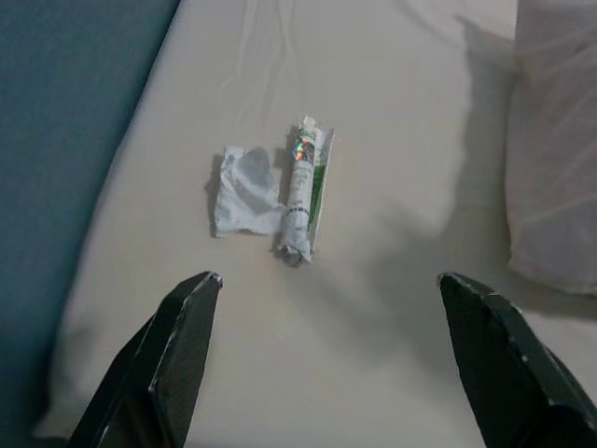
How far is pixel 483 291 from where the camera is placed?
0.09 metres

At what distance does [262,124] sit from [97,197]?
0.17m

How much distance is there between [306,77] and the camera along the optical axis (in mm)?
436

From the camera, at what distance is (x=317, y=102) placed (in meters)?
0.41

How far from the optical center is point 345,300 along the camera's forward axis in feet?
0.93

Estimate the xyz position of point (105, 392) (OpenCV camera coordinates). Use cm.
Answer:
(-3.5, 3.0, 6.6)

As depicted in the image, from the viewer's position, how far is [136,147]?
346 millimetres

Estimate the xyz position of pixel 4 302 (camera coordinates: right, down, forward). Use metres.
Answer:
(-0.163, 0.044, 0.206)

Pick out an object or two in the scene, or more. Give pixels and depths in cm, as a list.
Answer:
- crumpled white wrapper [242,192]: 32.7 cm
- squeezed green-and-white tube [304,198]: 32.8 cm

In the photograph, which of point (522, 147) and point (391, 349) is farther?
point (522, 147)

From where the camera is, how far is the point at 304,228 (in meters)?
0.31

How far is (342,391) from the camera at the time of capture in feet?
0.82

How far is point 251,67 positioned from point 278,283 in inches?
10.80

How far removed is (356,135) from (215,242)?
18.1cm

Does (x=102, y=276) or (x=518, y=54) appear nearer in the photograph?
(x=102, y=276)

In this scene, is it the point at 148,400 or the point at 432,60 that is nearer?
the point at 148,400

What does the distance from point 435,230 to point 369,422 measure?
162 mm

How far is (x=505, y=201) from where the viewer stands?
347 mm
